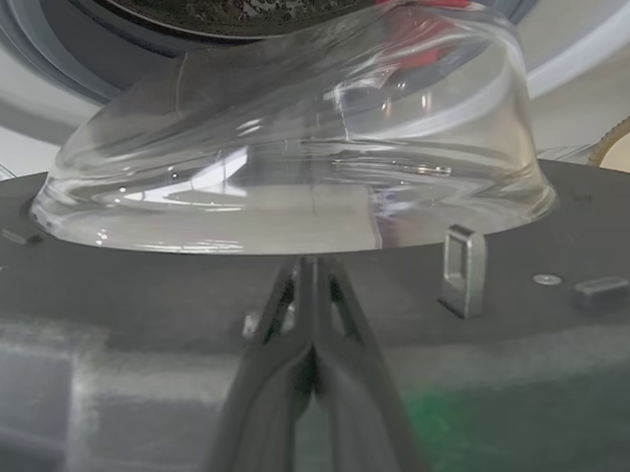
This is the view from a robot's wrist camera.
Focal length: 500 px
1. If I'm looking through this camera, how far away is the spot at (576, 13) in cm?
approx. 33.1 centimeters
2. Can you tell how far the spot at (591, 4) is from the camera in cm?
approx. 32.3 centimeters
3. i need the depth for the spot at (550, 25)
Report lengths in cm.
approx. 34.6 centimeters
